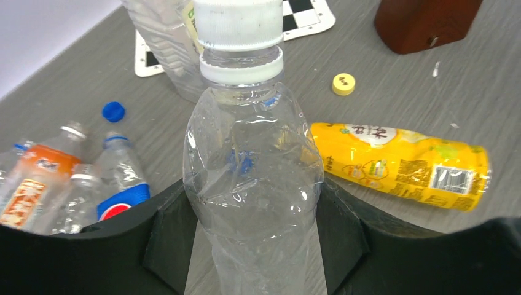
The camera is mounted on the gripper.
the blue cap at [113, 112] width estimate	30 millimetres
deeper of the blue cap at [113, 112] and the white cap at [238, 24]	the blue cap
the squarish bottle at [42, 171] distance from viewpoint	311 millimetres
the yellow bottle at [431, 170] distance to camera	247 millimetres
